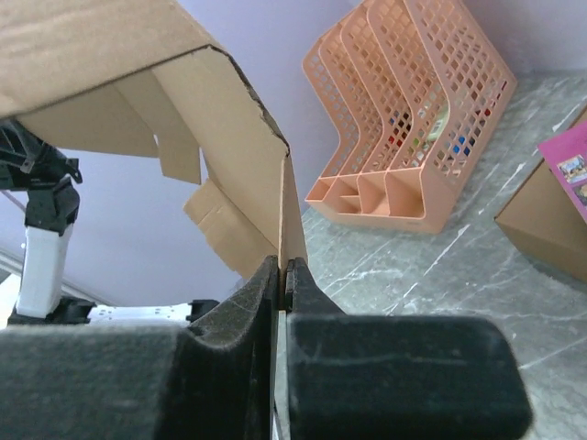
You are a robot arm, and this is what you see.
Input: How far does point (66, 187) lie from the point of view of this shot in m?
Output: I'd estimate 0.588 m.
Input: How far does point (273, 42) lie from the point of view of this shot in m?
Output: I'd estimate 0.875 m.
Input: How far does point (319, 95) lie from the point of view of this shot in m?
Output: I'd estimate 0.807 m.
Input: How far does point (521, 188) lie from the point of view of this shot in m?
Output: I'd estimate 0.411 m.
Input: How far does point (447, 222) lie from the point of view of this shot in m?
Output: I'd estimate 0.559 m.
